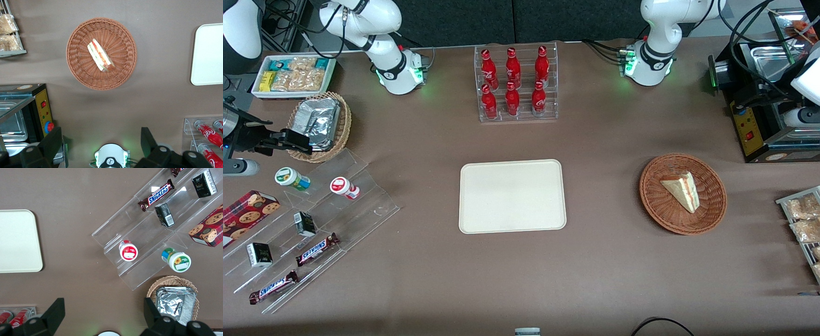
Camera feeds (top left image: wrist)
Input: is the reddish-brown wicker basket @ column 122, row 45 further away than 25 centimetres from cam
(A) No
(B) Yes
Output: (B) Yes
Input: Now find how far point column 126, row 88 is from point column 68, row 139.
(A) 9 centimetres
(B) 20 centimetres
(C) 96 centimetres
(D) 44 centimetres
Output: (D) 44 centimetres
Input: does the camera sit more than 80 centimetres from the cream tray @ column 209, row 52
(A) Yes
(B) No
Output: (B) No
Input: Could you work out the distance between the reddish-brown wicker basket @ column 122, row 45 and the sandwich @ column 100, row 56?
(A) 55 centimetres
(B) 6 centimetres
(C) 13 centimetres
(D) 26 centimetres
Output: (C) 13 centimetres
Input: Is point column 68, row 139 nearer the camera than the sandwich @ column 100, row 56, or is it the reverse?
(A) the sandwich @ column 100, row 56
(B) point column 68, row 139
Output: (A) the sandwich @ column 100, row 56
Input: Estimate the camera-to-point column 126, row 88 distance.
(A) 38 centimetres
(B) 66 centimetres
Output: (B) 66 centimetres
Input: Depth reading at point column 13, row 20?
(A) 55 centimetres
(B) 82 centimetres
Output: (A) 55 centimetres
